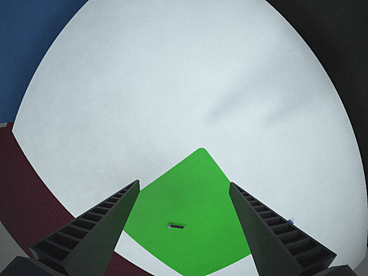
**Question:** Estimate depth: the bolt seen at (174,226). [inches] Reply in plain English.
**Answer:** The range from the camera to the bolt seen at (174,226) is 10.7 inches.

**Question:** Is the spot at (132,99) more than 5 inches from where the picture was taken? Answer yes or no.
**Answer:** Yes

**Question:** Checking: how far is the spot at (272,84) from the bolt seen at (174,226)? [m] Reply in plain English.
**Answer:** In the real scene, the spot at (272,84) and the bolt seen at (174,226) are separated by 0.311 meters, point to point.

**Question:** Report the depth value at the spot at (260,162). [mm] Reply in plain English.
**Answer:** Measured from the camera, the spot at (260,162) is 255 millimeters away.

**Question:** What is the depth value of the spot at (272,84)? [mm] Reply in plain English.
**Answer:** In this image, the depth of the spot at (272,84) is roughly 233 millimeters.

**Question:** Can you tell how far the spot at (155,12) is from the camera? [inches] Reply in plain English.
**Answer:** Relative to the camera, the spot at (155,12) sits at a depth of 8.5 inches.

